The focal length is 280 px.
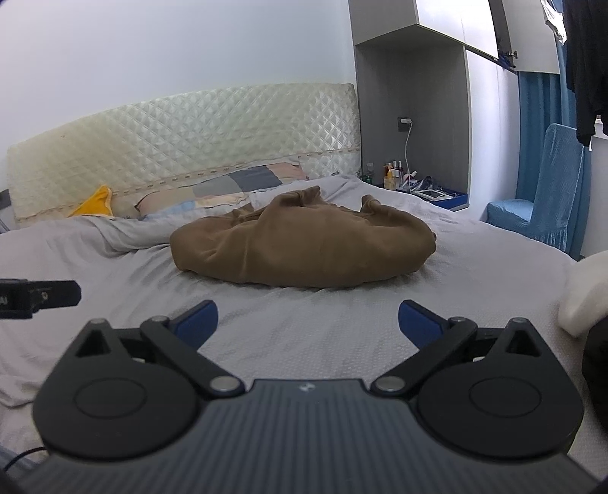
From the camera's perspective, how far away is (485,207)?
1408 millimetres

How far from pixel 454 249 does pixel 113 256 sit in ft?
3.026

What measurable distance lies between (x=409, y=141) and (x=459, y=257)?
1.249 metres

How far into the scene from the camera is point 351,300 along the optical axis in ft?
1.471

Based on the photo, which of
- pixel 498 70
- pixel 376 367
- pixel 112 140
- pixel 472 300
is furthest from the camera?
pixel 498 70

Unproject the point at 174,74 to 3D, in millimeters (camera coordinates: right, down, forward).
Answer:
(-609, -744, 1005)

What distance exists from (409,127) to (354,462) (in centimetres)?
174.6

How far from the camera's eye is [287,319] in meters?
0.416

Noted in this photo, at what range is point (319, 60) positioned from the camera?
4.198ft

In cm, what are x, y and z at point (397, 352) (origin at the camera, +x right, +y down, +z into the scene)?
(11.3, 14.6, 32.8)

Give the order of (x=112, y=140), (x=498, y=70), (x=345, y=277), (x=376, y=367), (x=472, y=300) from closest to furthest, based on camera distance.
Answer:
(x=376, y=367) < (x=472, y=300) < (x=345, y=277) < (x=112, y=140) < (x=498, y=70)

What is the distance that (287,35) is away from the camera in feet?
3.828

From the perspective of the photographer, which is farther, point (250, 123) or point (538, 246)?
point (250, 123)

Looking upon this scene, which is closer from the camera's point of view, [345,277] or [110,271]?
[345,277]

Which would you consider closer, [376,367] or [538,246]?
[376,367]

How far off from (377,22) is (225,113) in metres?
0.868

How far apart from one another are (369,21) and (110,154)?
136.8 centimetres

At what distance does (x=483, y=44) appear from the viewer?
42.22 inches

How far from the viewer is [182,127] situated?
3.372ft

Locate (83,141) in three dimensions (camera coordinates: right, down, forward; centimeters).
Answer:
(-94.9, -41.1, 84.4)

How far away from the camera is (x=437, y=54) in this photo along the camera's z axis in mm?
1155

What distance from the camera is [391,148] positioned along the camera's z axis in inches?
59.60

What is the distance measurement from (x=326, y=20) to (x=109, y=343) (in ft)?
5.599
